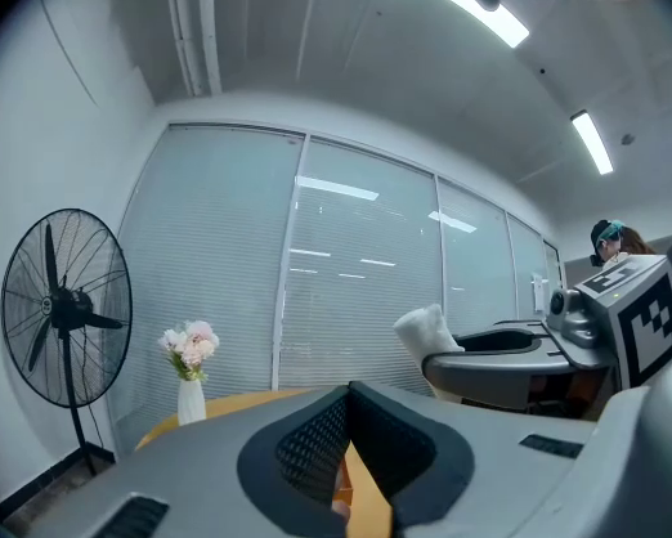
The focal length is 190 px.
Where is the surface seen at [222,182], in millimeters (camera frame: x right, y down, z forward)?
(-771, -594, 1187)

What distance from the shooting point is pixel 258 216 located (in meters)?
1.18

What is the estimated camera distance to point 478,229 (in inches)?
68.15

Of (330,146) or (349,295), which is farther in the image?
(330,146)

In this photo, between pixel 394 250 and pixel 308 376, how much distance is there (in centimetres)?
103.2

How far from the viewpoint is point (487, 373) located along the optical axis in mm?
85

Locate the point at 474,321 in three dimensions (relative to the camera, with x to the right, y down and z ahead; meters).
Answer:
(1.245, 0.456, 1.460)

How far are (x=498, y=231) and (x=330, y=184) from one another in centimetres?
200.4

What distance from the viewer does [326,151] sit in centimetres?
144.2

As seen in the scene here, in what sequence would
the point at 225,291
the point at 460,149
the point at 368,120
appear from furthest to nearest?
the point at 460,149 → the point at 368,120 → the point at 225,291

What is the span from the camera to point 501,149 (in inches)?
87.36

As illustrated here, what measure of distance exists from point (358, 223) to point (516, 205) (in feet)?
8.70

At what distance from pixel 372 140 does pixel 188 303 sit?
1.89m

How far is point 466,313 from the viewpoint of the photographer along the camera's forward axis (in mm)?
1451

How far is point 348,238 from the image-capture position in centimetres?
130.5

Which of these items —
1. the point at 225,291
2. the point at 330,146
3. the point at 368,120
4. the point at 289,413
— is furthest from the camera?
the point at 368,120

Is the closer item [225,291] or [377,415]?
[377,415]

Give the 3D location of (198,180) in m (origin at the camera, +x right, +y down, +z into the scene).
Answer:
(-0.942, -0.615, 1.157)

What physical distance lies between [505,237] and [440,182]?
110.8cm

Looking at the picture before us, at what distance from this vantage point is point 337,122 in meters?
1.56

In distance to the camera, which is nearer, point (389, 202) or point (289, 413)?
point (289, 413)

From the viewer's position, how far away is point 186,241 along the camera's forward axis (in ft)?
3.46

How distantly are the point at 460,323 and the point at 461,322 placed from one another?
0.79 inches
